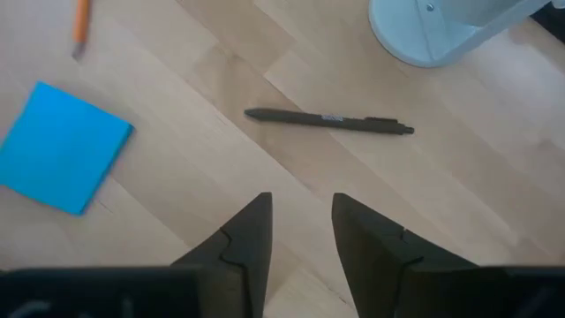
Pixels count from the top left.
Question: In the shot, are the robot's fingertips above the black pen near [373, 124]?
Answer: no

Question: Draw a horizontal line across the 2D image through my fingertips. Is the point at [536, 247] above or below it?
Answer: below

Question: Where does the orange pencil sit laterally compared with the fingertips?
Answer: 17.8 centimeters left

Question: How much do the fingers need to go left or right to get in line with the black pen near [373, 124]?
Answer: 6.6 centimeters right

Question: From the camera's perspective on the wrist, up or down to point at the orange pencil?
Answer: up

